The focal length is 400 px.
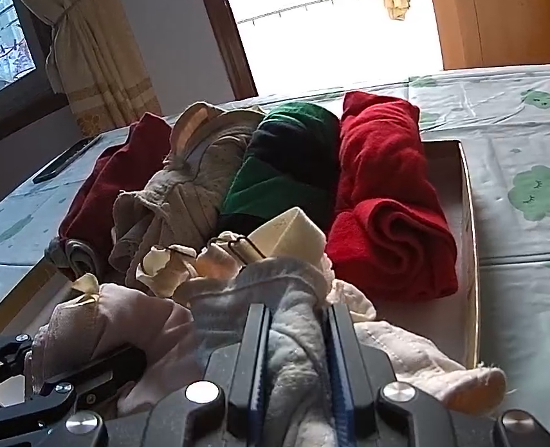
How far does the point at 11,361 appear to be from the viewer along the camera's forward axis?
155 millimetres

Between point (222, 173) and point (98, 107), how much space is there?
985 mm

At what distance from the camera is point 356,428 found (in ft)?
0.235

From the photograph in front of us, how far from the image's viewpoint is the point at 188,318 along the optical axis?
14.4cm

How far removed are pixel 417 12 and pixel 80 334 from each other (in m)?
2.931

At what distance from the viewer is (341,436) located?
0.254 ft

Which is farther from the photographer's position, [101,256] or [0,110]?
[0,110]

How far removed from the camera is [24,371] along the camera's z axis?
158mm

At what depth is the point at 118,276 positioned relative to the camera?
10.81 inches

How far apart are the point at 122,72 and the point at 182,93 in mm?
208

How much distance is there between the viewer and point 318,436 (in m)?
0.086

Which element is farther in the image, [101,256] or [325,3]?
[325,3]

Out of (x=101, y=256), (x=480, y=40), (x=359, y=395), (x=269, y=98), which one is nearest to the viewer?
(x=359, y=395)

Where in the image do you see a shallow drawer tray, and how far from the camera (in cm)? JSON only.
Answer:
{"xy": [472, 235], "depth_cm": 17.0}

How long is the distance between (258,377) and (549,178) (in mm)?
251

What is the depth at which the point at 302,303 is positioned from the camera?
120 mm

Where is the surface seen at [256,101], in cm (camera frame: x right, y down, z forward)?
(-2.9, -18.4, 58.0)

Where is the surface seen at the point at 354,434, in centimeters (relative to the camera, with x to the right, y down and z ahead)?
(1.5, 4.3, 7.1)
